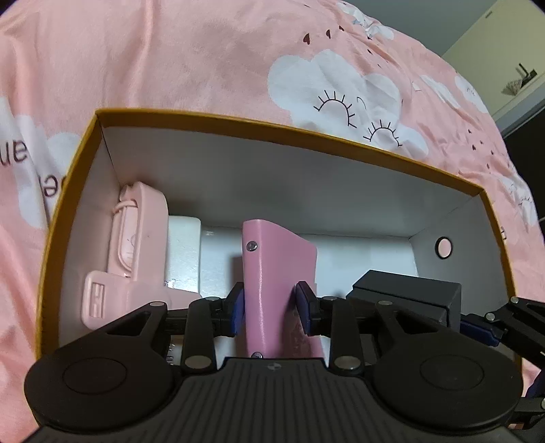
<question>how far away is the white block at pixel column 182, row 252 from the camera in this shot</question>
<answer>15.7 cm</answer>
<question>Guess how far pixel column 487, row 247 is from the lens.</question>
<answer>16.3 cm</answer>
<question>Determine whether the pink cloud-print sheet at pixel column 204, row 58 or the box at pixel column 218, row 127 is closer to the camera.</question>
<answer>The box</answer>
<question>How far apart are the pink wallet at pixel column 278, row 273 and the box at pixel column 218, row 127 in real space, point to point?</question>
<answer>8.3 cm</answer>
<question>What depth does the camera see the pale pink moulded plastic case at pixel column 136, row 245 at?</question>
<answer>11.4 cm</answer>
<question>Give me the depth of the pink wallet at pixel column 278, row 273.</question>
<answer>14.1 cm</answer>
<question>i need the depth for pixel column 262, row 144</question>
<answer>12.3 cm</answer>
